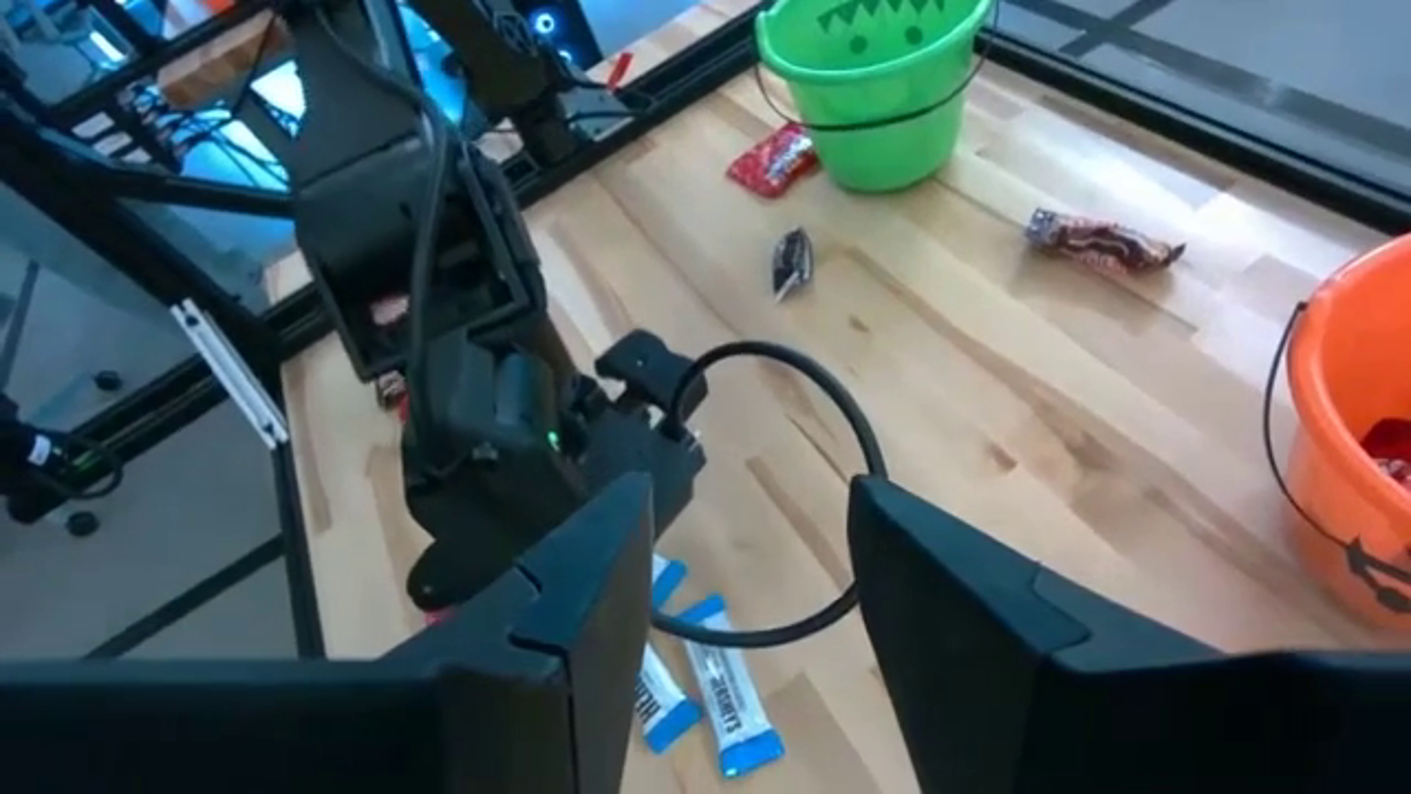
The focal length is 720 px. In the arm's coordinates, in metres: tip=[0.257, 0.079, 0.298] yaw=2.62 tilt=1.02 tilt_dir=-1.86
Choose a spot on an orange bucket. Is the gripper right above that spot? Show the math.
Orange bucket: at (1350, 349)
Spot straight below the gripper: (942, 780)
Gap right in the image: about 0.206 m
Gap up in the image: about 0.149 m
Image right, in the arm's axes = (cos(yaw), sin(yaw)) = (cos(2.62), sin(2.62)) = (-0.867, 0.498)
Image up, in the arm's axes = (-sin(yaw), cos(yaw)) = (-0.498, -0.867)
Move = gap right * image right + gap up * image up = 0.206 * (-0.867, 0.498) + 0.149 * (-0.498, -0.867) = (-0.253, -0.027) m
New position = tip + move = (0.257, 0.079) + (-0.253, -0.027) = (0.004, 0.052) m
Length of the move = sqrt((-0.253)^2 + (-0.027)^2) = 0.254 m
Lined up (within 0.02 m)? 0.254 >= 0.02, so no
